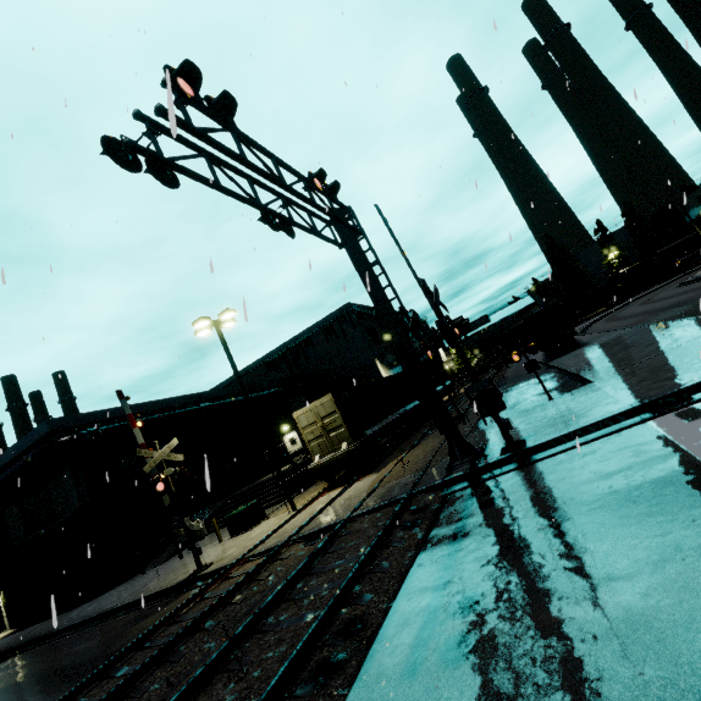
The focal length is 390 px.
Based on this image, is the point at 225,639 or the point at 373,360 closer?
the point at 225,639

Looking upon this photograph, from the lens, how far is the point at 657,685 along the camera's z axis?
3.02 meters

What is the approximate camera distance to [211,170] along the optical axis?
7.90 metres

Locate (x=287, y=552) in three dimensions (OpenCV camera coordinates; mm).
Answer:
(-1876, 6038, 11953)

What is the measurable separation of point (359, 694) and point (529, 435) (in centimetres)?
807

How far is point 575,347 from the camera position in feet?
95.3

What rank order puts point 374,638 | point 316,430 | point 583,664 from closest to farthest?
1. point 583,664
2. point 374,638
3. point 316,430

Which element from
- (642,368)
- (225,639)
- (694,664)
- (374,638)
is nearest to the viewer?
(694,664)

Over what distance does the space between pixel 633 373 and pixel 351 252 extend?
9.58 meters

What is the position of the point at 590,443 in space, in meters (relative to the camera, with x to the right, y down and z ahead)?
(5.33, 2.06, 8.70)

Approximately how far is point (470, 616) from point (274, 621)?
13.7 ft

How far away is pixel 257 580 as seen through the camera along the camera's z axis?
34.7 ft

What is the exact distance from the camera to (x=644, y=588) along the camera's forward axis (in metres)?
3.99

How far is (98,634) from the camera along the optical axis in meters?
14.4

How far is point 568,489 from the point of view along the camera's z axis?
7.04m

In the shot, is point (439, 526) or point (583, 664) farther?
point (439, 526)

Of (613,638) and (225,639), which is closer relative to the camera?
(613,638)

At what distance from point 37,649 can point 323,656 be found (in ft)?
65.1

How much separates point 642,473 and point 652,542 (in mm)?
2073

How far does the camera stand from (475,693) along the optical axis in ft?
12.4

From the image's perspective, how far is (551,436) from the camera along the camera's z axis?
959cm

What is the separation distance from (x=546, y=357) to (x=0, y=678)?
3683cm

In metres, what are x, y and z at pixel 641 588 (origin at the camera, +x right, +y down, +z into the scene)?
(2.95, 2.40, 4.01)
